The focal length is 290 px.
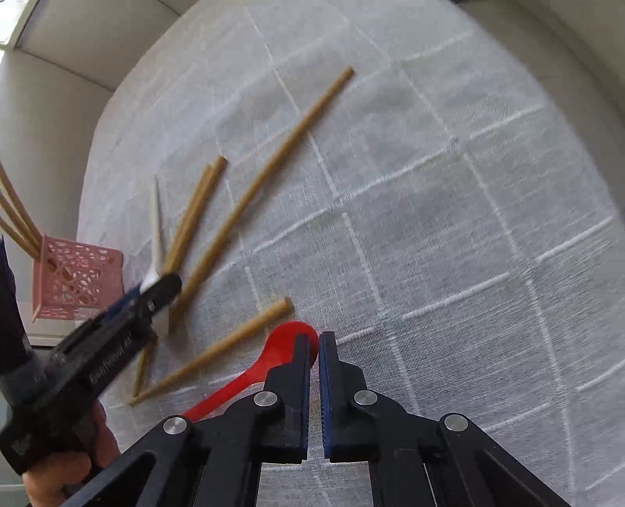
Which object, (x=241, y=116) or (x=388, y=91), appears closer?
(x=388, y=91)

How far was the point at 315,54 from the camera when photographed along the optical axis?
0.180 metres

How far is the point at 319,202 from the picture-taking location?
162mm

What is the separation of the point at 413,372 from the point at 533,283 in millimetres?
71

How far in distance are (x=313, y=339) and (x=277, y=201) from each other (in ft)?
0.328

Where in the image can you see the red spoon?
(274,363)

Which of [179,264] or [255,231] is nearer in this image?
[255,231]

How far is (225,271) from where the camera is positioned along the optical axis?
0.190 metres

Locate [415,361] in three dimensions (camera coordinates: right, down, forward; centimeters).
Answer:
(4.8, 4.7, 12.8)

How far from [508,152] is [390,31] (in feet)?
0.402

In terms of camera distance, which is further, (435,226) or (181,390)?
(181,390)

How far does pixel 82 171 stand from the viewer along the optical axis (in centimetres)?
60.5

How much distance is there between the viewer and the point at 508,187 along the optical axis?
11.4cm

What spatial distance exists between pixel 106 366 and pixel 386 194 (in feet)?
0.610

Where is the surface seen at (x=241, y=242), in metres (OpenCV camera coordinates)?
(-0.047, -0.014, 0.186)

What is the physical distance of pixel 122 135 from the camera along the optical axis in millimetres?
339

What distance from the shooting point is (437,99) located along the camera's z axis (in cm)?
13.4

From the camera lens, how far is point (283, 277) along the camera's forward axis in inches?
6.62
